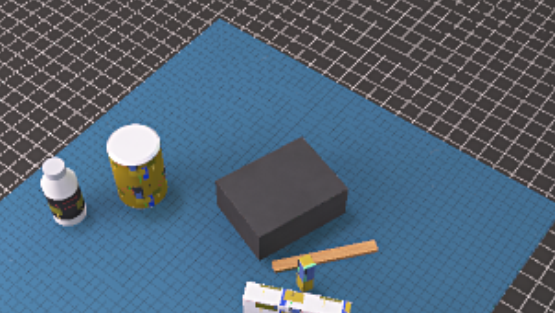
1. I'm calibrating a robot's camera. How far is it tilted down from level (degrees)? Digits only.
51
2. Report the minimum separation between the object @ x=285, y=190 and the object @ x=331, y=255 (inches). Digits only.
0.5
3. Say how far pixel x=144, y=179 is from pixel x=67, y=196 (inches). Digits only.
4.3
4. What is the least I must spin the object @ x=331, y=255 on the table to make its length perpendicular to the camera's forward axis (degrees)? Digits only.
14
